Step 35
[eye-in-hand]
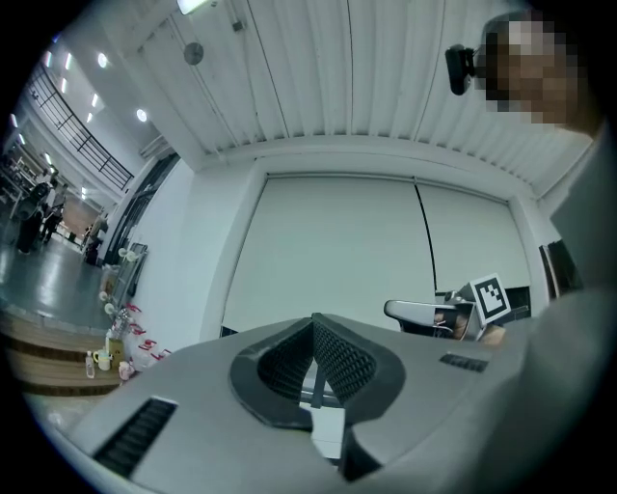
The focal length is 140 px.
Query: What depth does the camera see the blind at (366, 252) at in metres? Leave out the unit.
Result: 1.069
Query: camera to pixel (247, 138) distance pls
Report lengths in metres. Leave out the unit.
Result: 1.404
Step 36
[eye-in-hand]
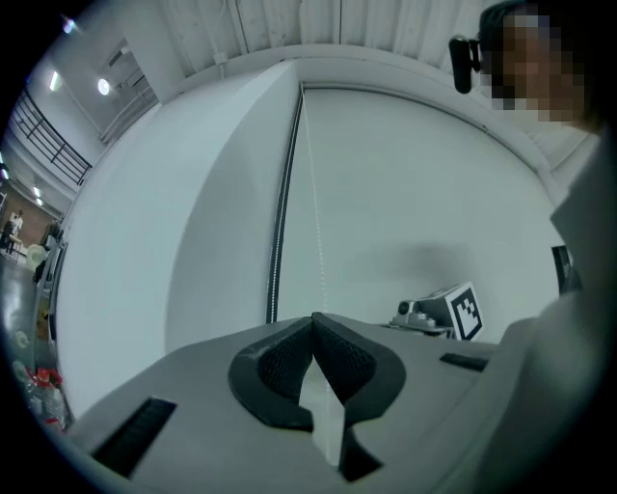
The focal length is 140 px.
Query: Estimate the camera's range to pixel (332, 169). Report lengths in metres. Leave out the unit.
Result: 0.388
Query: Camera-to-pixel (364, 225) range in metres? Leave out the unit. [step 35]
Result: 1.158
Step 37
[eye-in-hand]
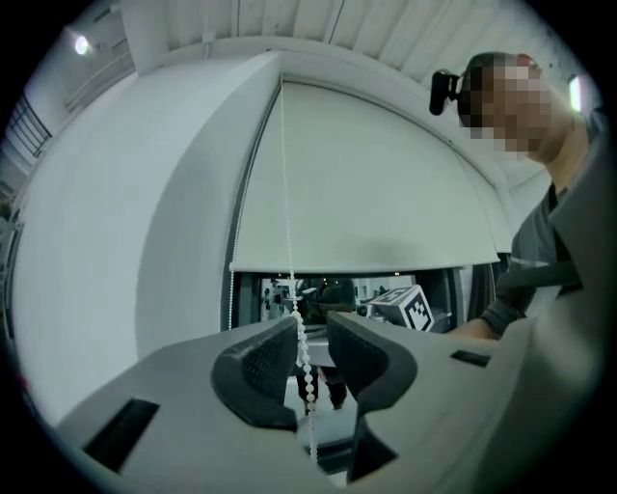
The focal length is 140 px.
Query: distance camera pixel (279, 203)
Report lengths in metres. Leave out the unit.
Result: 0.372
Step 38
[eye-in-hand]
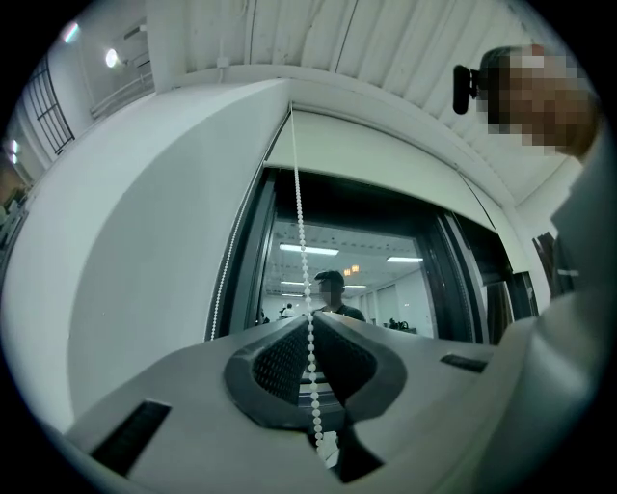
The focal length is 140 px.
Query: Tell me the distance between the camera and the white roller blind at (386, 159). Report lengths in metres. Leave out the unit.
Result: 0.625
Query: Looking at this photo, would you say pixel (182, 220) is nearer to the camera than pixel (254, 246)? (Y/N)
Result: Y
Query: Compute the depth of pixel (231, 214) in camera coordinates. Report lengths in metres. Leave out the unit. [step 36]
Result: 0.186
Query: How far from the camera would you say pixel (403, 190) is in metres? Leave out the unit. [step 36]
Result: 0.353
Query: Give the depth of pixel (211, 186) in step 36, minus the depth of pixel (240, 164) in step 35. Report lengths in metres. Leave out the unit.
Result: -1.352
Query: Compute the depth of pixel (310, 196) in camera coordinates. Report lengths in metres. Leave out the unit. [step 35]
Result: 1.370
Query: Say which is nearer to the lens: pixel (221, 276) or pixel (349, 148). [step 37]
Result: pixel (221, 276)
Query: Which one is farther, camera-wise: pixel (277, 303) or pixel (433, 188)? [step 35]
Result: pixel (433, 188)
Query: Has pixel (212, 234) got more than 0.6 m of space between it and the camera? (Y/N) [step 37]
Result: N
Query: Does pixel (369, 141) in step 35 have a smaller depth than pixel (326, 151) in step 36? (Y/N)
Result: N
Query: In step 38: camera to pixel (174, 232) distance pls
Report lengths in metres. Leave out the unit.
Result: 0.145
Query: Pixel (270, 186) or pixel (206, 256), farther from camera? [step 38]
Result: pixel (270, 186)
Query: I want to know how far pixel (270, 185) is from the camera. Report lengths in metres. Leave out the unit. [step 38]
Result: 0.462
